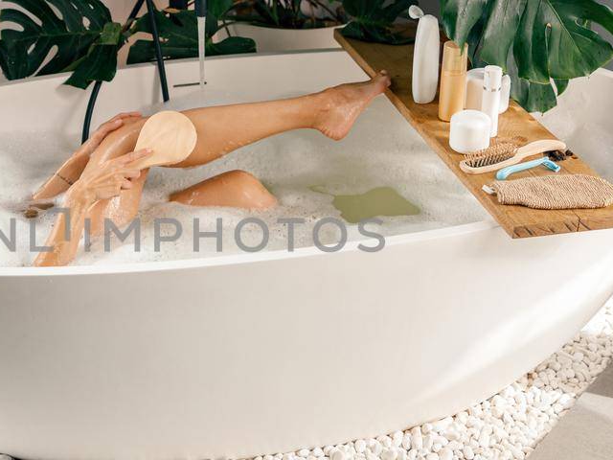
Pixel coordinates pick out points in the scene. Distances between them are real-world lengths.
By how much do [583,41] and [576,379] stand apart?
0.81 metres

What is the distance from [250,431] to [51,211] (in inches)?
29.3

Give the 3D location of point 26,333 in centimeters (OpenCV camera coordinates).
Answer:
(-46, 17, 169)

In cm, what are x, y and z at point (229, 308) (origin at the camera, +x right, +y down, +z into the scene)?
(-13, 13, 175)

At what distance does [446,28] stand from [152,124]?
2.16 feet

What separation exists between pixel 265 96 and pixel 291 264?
137 centimetres

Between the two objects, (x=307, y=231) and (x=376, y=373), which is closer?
(x=376, y=373)

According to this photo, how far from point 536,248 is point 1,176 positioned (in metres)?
1.26

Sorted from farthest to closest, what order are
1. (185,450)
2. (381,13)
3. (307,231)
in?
(381,13)
(307,231)
(185,450)

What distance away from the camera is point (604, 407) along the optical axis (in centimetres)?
242

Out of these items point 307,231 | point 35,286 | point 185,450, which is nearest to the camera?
point 35,286

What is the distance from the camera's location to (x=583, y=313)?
2.36 meters

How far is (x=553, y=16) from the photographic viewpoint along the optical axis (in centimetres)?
219

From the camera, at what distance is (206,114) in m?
2.52

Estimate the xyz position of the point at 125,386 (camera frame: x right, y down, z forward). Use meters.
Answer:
(-0.31, 0.27, 1.82)

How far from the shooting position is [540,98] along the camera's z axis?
2431 mm

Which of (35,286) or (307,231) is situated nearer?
(35,286)

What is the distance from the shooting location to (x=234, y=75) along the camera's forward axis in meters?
2.97

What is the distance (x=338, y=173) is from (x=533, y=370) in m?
0.74

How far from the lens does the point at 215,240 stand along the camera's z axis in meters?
2.29

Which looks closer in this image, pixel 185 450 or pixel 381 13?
pixel 185 450

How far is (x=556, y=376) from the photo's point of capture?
2.55 metres

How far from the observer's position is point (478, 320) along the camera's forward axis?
2055mm
